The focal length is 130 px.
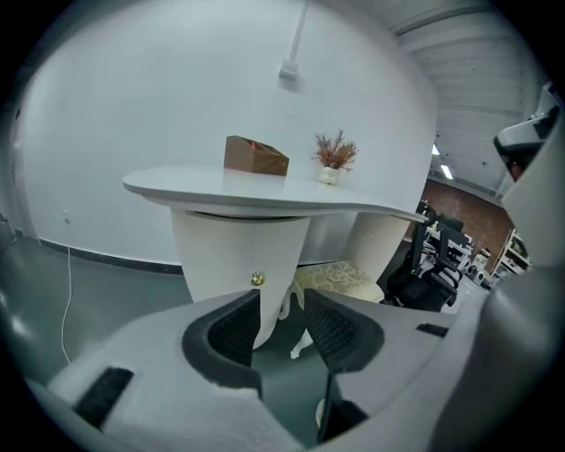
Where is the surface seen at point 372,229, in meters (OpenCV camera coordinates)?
(0.446, 0.026, 0.574)

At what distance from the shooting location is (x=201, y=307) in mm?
68

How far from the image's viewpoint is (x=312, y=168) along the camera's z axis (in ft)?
2.504

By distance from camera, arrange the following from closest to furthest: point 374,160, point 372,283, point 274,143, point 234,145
point 234,145 → point 372,283 → point 274,143 → point 374,160

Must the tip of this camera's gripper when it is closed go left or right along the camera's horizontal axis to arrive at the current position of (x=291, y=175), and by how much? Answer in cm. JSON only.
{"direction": "right", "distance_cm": 5.2}

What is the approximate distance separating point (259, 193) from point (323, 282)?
18.80 inches

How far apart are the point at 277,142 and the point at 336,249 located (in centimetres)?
97.8

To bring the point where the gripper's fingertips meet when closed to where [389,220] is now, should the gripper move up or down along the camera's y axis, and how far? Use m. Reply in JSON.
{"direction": "up", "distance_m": 0.074}

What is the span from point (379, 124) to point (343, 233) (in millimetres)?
930

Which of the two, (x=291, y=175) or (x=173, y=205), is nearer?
(x=173, y=205)

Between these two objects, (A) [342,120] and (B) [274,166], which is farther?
(A) [342,120]

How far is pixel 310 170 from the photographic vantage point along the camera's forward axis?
0.768 m

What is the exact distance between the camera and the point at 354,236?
675 millimetres

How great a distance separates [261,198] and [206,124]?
0.714 meters

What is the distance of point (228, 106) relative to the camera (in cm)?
50.5

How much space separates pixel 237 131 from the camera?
1.890ft

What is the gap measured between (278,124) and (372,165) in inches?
30.02

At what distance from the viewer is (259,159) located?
38.7cm

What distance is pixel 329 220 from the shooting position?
0.974 meters

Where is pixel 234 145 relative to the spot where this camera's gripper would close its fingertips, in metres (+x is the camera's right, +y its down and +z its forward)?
(-0.169, -0.325, 0.292)

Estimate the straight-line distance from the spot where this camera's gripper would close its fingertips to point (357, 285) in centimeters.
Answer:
52.3

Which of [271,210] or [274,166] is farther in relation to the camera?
[274,166]

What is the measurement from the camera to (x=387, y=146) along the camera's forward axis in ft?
2.699

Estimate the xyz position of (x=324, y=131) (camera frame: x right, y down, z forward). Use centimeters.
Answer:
(25.6, -55.4, 68.1)

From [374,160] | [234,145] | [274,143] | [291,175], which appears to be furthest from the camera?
[374,160]

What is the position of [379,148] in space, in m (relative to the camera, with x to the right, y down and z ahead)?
(0.759, -0.591, 0.815)

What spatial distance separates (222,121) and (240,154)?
0.354 metres
